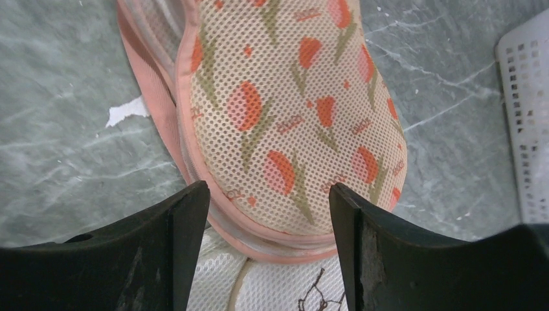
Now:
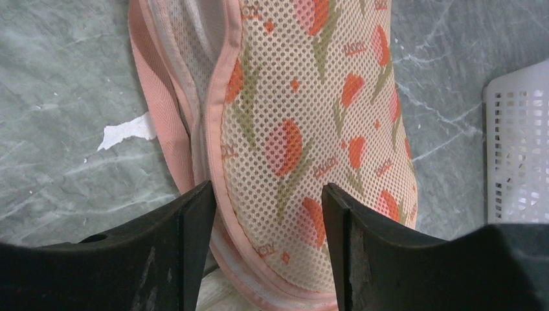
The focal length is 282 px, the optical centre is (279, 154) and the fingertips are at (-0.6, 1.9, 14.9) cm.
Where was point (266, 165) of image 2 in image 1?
[229, 122]
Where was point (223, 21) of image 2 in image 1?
[182, 5]
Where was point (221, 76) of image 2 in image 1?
[184, 51]
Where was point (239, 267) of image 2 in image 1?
[220, 215]
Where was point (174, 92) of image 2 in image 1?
[160, 74]
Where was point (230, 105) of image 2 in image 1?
[194, 74]
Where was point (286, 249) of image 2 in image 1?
[252, 194]
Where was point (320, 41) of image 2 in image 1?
[268, 11]
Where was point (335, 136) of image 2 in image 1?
[297, 95]
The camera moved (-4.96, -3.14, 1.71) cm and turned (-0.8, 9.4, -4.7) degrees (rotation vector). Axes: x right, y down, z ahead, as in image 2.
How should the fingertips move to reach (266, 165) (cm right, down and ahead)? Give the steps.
Same point in image 1: (229, 122)
Lens distortion: small
With the camera's turn undone = (229, 122) rotated by (0.8, -9.4, 4.7) degrees = (182, 110)
Parallax in x = 182 - 266 = -84 px
Pixels from centre = 182 - 279 = -97 px
Depth = (focal length * move right - pixels from centre * move ahead) / parallax = (282 * (-4.96) - (-97) * 1.71) / (-84) = (-1398.72 - (-165.87)) / (-84) = -1232.85 / (-84) = 14.7 cm
Right of the camera = (x - centre x) * depth / focal length = (266 - 279) * 14.7 / 282 = -0.7 cm
Down from the camera = (y - centre y) * depth / focal length = (165 - 154) * 14.7 / 282 = 0.6 cm
Offset = (right, down, depth) - fingertips = (-0.7, 0.6, 14.7) - (-0.6, 1.9, 14.9) = (-0.1, -1.3, -0.2) cm
Between the fingers? maybe
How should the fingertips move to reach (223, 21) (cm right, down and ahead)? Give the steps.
Same point in image 1: (182, 5)
Lens distortion: small
With the camera's turn undone = (182, 5) rotated by (0.8, -9.4, 4.7) degrees = (140, -21)
Parallax in x = 140 - 223 = -83 px
Pixels from centre = 140 - 279 = -139 px
Depth = (focal length * move right - pixels from centre * move ahead) / parallax = (282 * (-4.96) - (-139) * 1.71) / (-83) = (-1398.72 - (-237.69)) / (-83) = -1161.03 / (-83) = 14.0 cm
Right of the camera = (x - centre x) * depth / focal length = (223 - 279) * 14.0 / 282 = -2.8 cm
Down from the camera = (y - centre y) * depth / focal length = (21 - 154) * 14.0 / 282 = -6.6 cm
Offset = (right, down, depth) - fingertips = (-2.8, -6.6, 14.0) - (-0.6, 1.9, 14.9) = (-2.2, -8.5, -0.9) cm
Between the fingers? no
